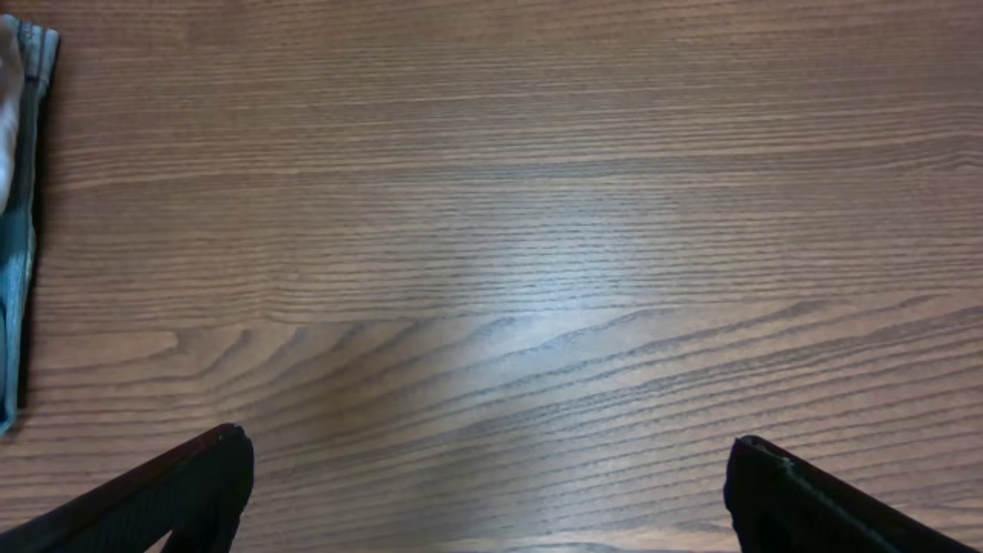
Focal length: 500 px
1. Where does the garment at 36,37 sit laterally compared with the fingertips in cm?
26.1 centimetres to the left
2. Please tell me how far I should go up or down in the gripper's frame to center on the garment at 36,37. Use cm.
7.1 centimetres up
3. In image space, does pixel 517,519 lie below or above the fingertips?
below
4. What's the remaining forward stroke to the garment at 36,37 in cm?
24.3 centimetres
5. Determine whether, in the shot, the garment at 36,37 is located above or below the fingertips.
above
